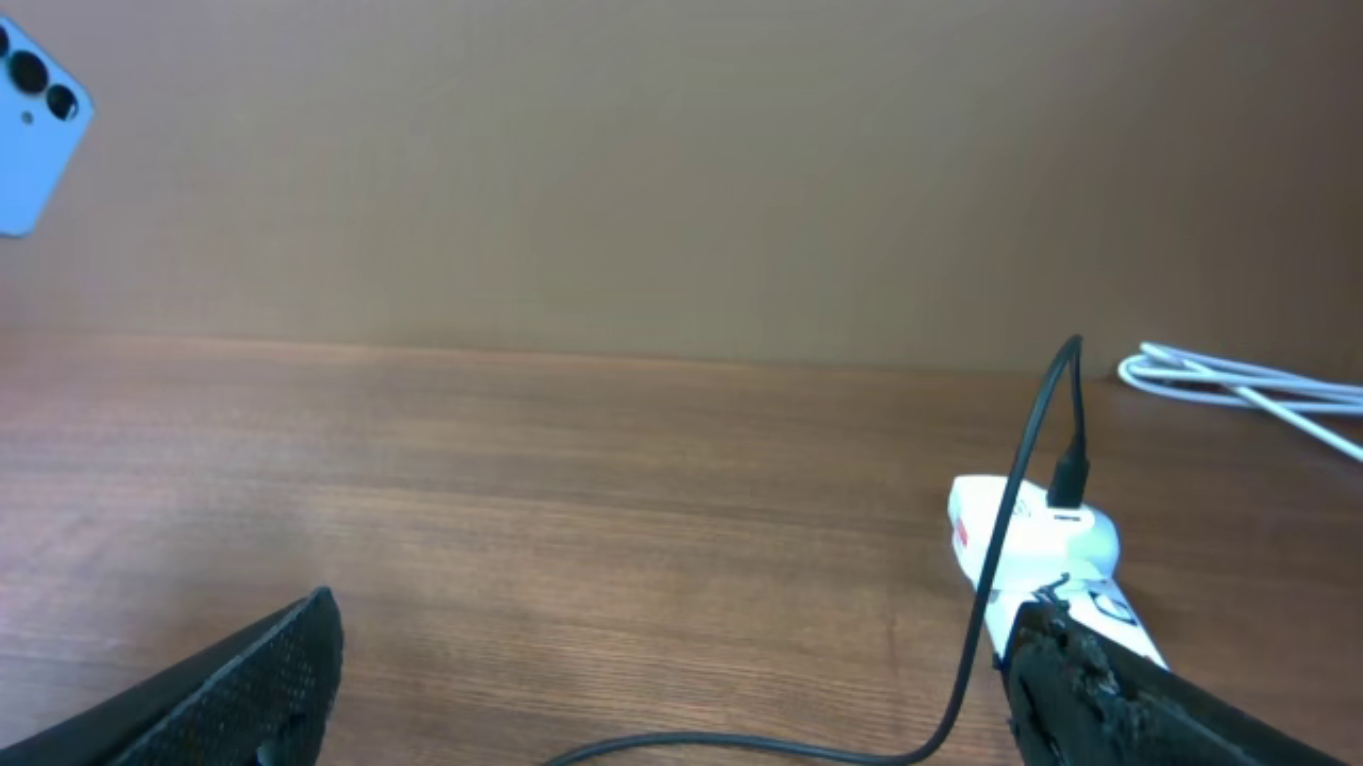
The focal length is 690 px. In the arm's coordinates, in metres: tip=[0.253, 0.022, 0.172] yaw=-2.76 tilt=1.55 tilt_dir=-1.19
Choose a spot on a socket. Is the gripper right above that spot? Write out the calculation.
Socket: pixel (1023, 541)
Spot straight below the gripper: below the image
Gap right in the image ~ 0.165 m
Gap up in the image ~ 0.189 m
Image right, in the arm's axes = (cos(yaw), sin(yaw)) = (cos(-2.76), sin(-2.76)) = (-0.928, -0.372)
Image up, in the arm's axes = (-sin(yaw), cos(yaw)) = (0.372, -0.928)
Move = gap right * image right + gap up * image up = 0.165 * (-0.928, -0.372) + 0.189 * (0.372, -0.928) = (-0.083, -0.237) m
New position = tip + move = (0.253, 0.022) + (-0.083, -0.237) = (0.170, -0.215) m
Distance to move = sqrt((-0.083)**2 + (-0.237)**2) = 0.251 m
Lined up (within 0.02 m)? 0.251 >= 0.02, so no
